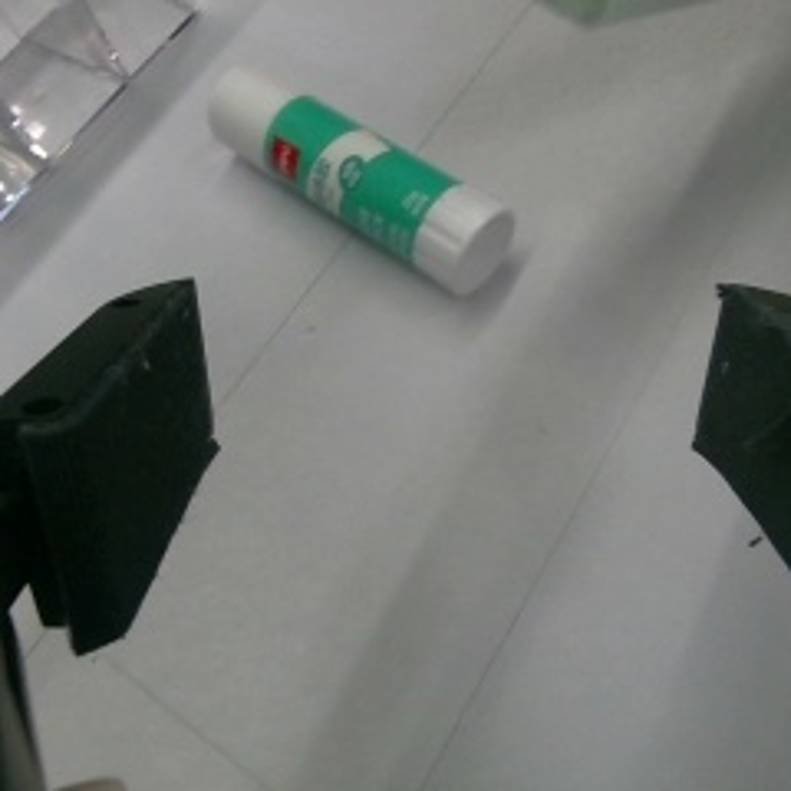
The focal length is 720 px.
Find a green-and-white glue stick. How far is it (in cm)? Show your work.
Position in the image: (430, 222)
Opposite edges: (334, 214), (380, 139)
Size in pixels = √((380 - 334)² + (214 - 139)²) = 88 px
Actual size ≈ 2.3 cm
Depth = focal length × actual size / size in pixels = 720 × 2.3 / 88 = 18.8 cm
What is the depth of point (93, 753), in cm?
15.6
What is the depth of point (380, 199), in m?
0.184
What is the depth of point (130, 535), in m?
0.083
